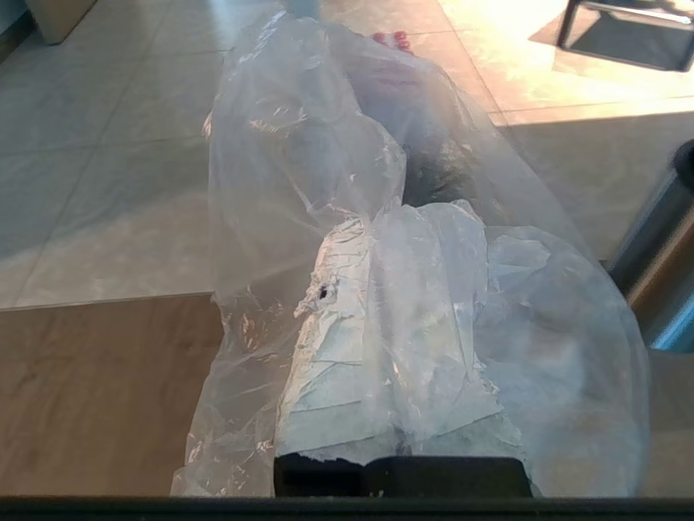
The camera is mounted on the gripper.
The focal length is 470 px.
**Question:** Let me know whether the surface at (537, 61) is farther from the camera than 100 centimetres. Answer yes or no.
**Answer:** Yes.

**Question:** Which of these is closer to the viewer: the surface at (56, 47) or the surface at (127, 376)?
**Answer:** The surface at (127, 376).

**Question:** Taking depth into account, what's the distance between the surface at (9, 381) and the surface at (679, 85)? A rough figure will do.
**Answer:** 196 centimetres.

**Question:** What distance separates the surface at (127, 376) from the surface at (537, 61)? A rough figure will do.
**Answer:** 160 centimetres.

**Question:** Of the surface at (103, 137) and the surface at (9, 381), which sits deeper in the scene?
**Answer:** The surface at (103, 137).

**Question:** Is the separation between the surface at (692, 404) and the camera under 120 centimetres? Answer yes or no.
**Answer:** Yes.

**Question:** Quick one: depth of the surface at (679, 85)? A rough figure will do.
**Answer:** 150 centimetres.

